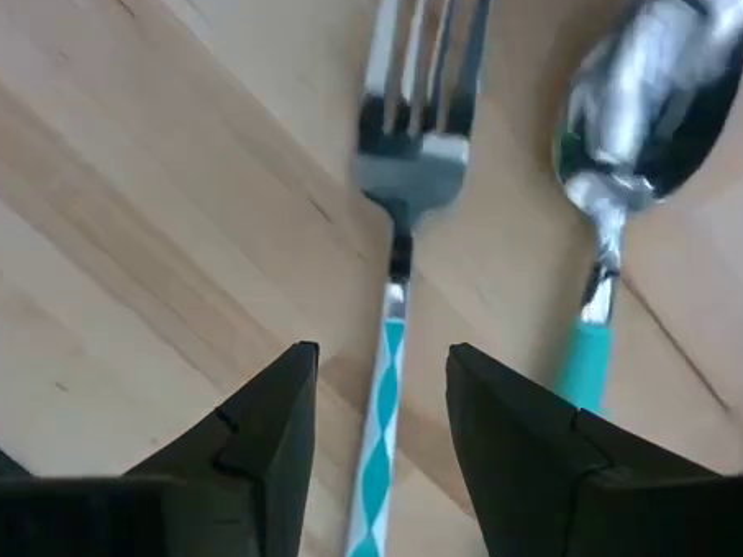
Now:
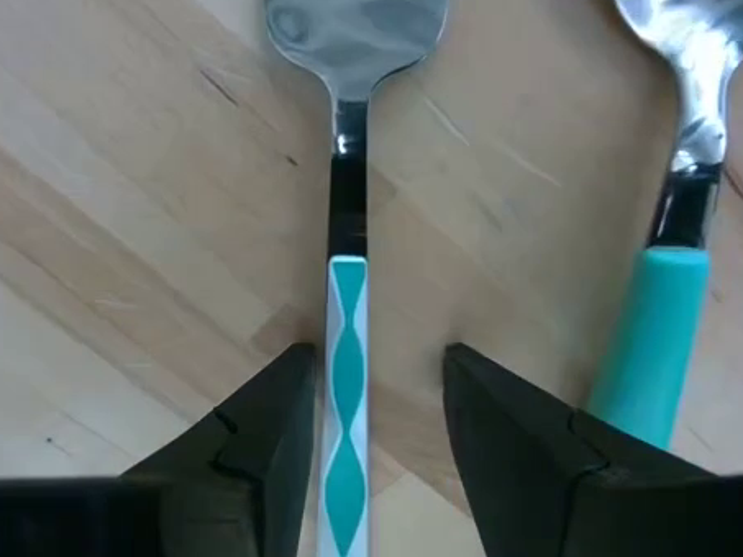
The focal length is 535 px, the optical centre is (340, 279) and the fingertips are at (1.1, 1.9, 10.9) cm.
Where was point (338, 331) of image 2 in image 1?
[384, 367]
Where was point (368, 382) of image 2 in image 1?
[399, 402]
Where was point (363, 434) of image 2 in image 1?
[392, 439]
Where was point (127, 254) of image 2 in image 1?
[237, 307]
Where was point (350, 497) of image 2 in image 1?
[379, 483]
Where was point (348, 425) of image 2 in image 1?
[384, 431]
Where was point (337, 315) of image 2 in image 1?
[384, 355]
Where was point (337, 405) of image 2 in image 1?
[377, 417]
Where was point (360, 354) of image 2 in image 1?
[396, 381]
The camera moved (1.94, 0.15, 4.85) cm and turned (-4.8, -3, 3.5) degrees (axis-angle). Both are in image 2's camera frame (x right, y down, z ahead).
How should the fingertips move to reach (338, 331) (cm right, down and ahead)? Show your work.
Same point in image 1: (384, 367)
Lens distortion: small
Corrected for the turn = (384, 367) rotated by (4.8, 3, -3.5) degrees = (416, 318)
Parallax in x = 416 - 338 = 78 px
Pixels from centre = 416 - 340 = 76 px
Depth = (focal length * move right - pixels from centre * move ahead) / parallax = (535 * 1.94 - 76 * 4.85) / 78 = (1037.9 - 368.6) / 78 = 669.3 / 78 = 8.6 cm
Right of the camera = (x - centre x) * depth / focal length = (338 - 340) * 8.6 / 535 = 0.0 cm
Down from the camera = (y - centre y) * depth / focal length = (331 - 279) * 8.6 / 535 = 0.8 cm
From the fingertips = (right, down, depth) - fingertips = (0.0, 0.8, 8.6) - (1.1, 1.9, 10.9) = (-1.1, -1.1, -2.3) cm
Is that point where the fingertips would close? maybe
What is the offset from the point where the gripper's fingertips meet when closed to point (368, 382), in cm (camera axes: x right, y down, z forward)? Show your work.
Same point in image 1: (399, 402)
Lens distortion: small
Corrected for the turn = (399, 402) rotated by (4.8, 3, -3.5) degrees = (432, 352)
Parallax in x = 432 - 368 = 64 px
Pixels from centre = 432 - 340 = 92 px
Depth = (focal length * move right - pixels from centre * move ahead) / parallax = (535 * 1.94 - 92 * 4.85) / 64 = (1037.9 - 446.2) / 64 = 591.7 / 64 = 9.2 cm
Right of the camera = (x - centre x) * depth / focal length = (368 - 340) * 9.2 / 535 = 0.5 cm
Down from the camera = (y - centre y) * depth / focal length = (382 - 279) * 9.2 / 535 = 1.8 cm
From the fingertips = (right, down, depth) - fingertips = (0.5, 1.8, 9.2) - (1.1, 1.9, 10.9) = (-0.6, -0.1, -1.7) cm
Is that point where the fingertips would close? yes
